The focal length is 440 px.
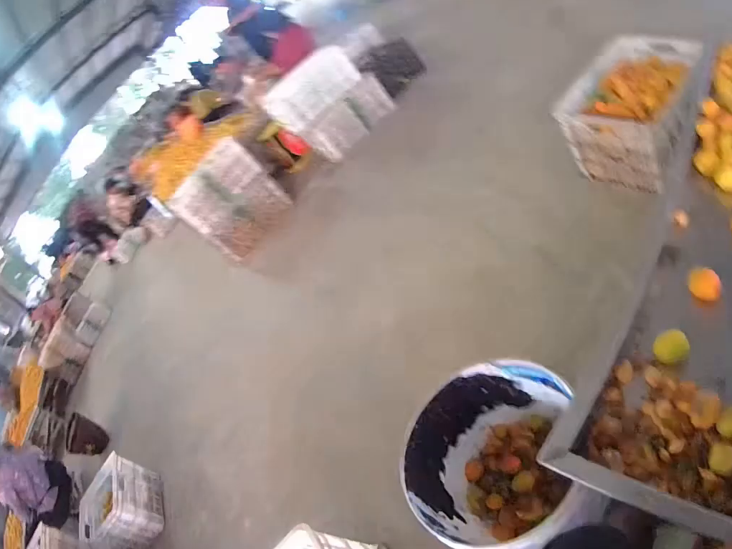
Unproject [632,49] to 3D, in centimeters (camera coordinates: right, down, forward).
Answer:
(91.5, -86.1, 123.1)

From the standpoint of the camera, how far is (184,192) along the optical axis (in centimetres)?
253.4

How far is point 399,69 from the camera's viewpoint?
2619mm

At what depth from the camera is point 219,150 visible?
2.381m

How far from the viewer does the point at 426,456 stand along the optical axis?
72.5cm

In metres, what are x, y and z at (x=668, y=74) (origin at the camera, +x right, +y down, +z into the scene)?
(0.899, -0.665, 1.028)

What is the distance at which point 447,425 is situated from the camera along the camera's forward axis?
75.1cm

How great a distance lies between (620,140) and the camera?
1.005m

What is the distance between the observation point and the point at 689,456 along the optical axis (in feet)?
1.153

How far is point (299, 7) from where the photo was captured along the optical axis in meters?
8.855

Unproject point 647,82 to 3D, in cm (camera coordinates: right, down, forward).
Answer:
(82.8, -62.7, 106.1)

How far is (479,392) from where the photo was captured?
74.7 cm
